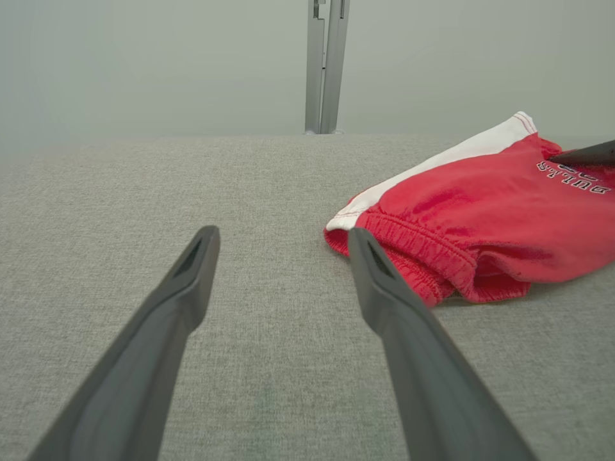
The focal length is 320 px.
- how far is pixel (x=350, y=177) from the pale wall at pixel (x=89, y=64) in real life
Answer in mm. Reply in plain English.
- Measured in 3D, the distance from the pale wall at pixel (x=89, y=64) to pixel (x=350, y=177) is 643 mm.
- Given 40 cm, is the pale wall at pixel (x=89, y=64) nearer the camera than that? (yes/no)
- No.
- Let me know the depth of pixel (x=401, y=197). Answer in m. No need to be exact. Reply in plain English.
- From the lens, pixel (x=401, y=197) is about 0.21 m away.
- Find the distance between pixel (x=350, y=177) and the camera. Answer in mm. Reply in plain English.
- The range from the camera to pixel (x=350, y=177) is 313 mm.
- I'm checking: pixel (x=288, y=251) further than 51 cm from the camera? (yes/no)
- No.
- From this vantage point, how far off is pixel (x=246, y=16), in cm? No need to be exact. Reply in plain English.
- Pixel (x=246, y=16) appears at a camera distance of 57 cm.
